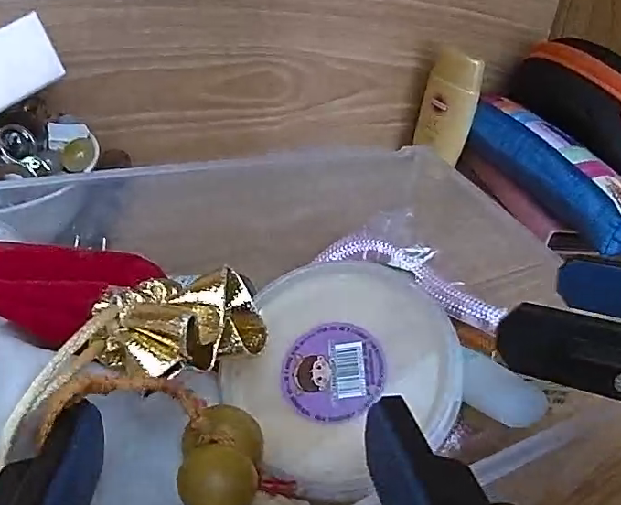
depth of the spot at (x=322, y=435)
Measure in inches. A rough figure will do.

6 in

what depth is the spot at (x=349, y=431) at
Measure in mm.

141 mm

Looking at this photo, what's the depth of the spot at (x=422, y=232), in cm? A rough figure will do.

27 cm

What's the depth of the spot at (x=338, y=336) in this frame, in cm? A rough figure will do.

15 cm

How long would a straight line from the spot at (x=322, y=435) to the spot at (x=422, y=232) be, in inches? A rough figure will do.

6 in

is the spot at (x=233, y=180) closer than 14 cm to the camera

nope

